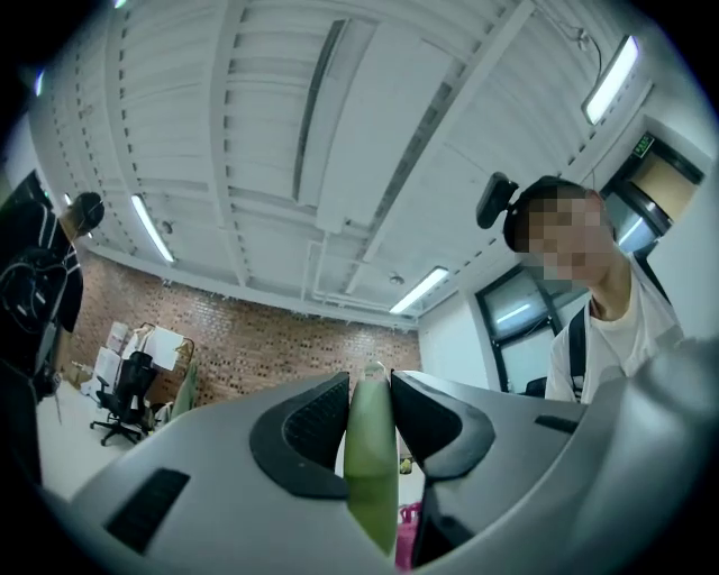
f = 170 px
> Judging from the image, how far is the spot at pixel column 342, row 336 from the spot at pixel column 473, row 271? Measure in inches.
About 92.5 inches
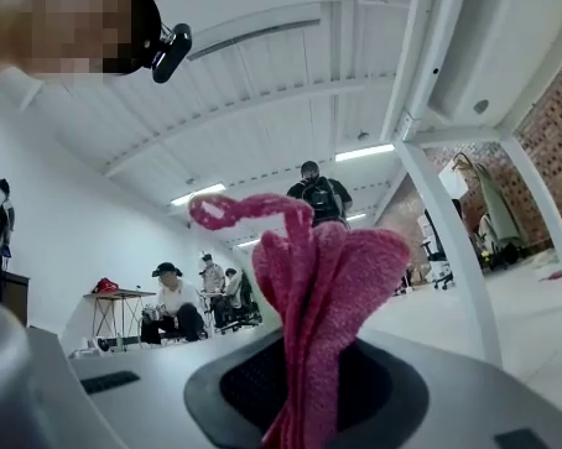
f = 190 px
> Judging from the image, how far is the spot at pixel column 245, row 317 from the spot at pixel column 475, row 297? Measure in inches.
About 127.9 inches
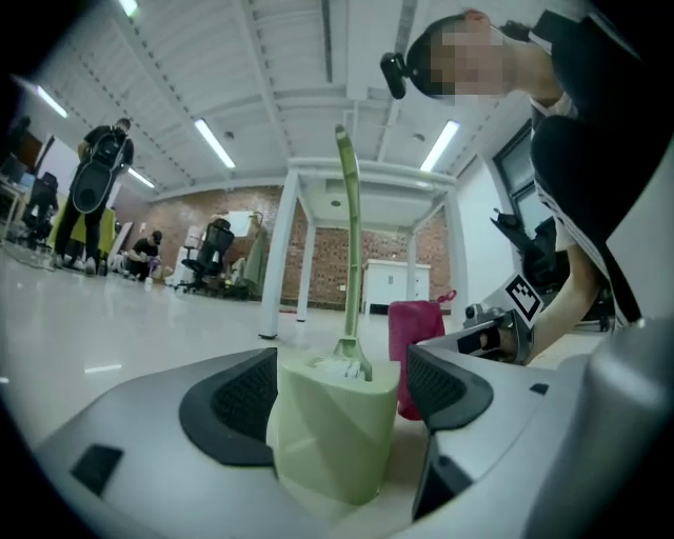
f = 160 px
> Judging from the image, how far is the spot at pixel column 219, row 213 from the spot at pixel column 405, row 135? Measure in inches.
About 146.9 inches
